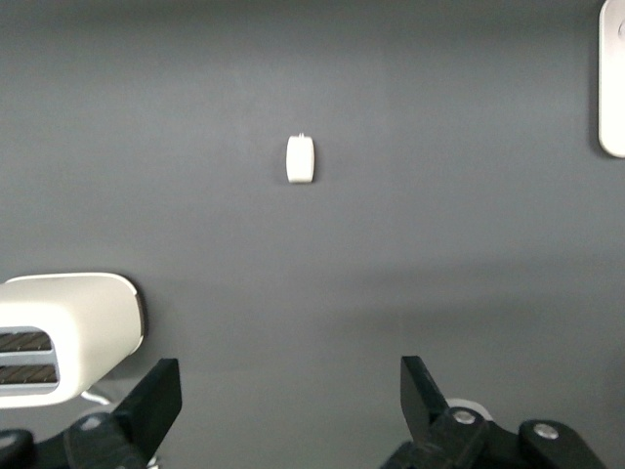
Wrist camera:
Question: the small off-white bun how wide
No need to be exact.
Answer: Approximately 0.04 m

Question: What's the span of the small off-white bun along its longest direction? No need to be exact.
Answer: Approximately 0.07 m

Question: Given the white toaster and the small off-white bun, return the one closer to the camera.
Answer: The white toaster

